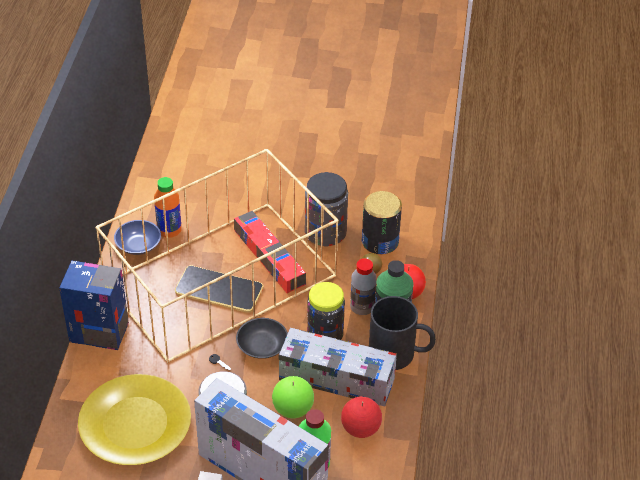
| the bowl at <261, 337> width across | 0.08 metres |
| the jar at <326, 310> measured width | 0.07 metres |
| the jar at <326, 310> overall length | 0.10 metres |
